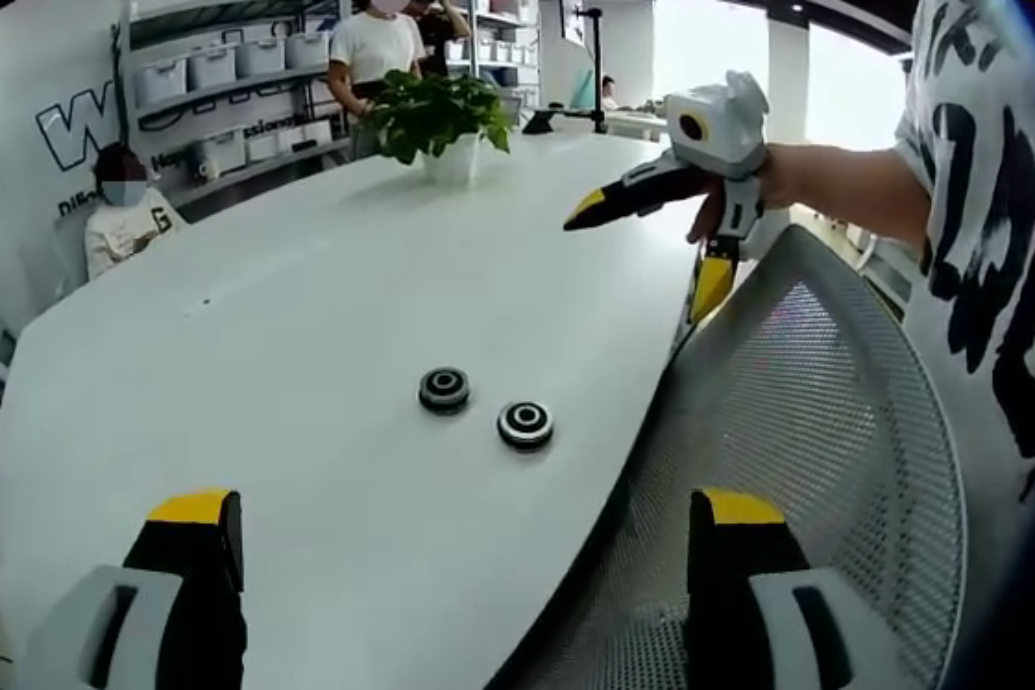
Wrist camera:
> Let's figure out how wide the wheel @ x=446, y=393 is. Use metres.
0.043
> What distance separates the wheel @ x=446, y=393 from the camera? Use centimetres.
31.9
